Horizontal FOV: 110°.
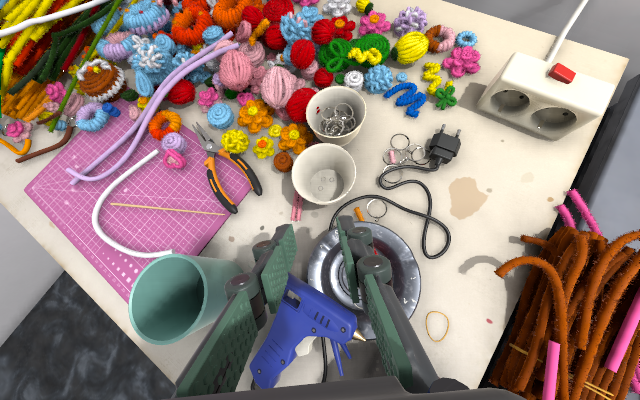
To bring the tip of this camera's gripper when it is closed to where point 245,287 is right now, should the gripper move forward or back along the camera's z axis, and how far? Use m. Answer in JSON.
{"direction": "back", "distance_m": 0.061}

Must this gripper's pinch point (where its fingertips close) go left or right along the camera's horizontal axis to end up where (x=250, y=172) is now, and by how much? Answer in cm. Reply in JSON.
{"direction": "left", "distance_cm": 8.7}

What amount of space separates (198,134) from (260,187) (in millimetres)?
128

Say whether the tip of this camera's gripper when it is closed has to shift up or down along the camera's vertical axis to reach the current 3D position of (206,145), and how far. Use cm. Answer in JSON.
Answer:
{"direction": "up", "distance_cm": 10.9}

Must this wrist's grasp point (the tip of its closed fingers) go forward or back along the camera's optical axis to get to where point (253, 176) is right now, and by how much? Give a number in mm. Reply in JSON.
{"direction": "forward", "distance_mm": 126}

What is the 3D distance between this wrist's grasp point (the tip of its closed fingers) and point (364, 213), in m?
0.126

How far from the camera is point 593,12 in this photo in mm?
323

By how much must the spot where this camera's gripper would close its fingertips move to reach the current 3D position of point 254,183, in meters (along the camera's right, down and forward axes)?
(-0.080, -0.054, 0.123)

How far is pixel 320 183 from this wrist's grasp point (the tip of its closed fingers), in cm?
13.6

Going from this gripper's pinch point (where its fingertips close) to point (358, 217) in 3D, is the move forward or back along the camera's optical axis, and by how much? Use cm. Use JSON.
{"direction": "forward", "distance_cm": 10.5}

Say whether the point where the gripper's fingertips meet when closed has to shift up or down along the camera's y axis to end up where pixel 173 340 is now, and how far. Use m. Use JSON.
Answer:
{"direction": "down", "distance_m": 0.080}

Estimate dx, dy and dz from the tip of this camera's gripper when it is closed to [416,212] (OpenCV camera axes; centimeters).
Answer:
(11.5, -1.9, 9.7)

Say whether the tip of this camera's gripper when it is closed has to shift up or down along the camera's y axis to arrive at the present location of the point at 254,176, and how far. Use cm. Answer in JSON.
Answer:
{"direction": "up", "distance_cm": 6.3}

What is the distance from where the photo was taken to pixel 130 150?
1.079 ft

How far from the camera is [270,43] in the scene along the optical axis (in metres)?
0.323

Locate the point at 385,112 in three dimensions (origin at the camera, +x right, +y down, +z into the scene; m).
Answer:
(0.090, -0.120, 0.311)

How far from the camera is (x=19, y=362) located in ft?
2.237

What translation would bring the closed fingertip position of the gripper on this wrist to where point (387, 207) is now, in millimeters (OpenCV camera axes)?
(86, -24, 109)
